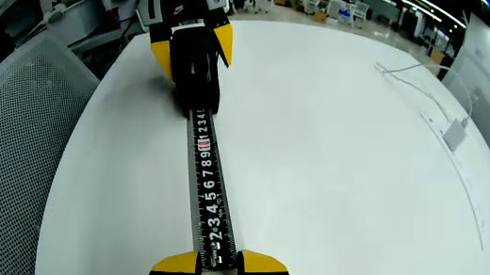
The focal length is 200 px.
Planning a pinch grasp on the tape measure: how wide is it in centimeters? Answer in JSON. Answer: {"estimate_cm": 2.4}
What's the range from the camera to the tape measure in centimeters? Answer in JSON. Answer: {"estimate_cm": 11.7}
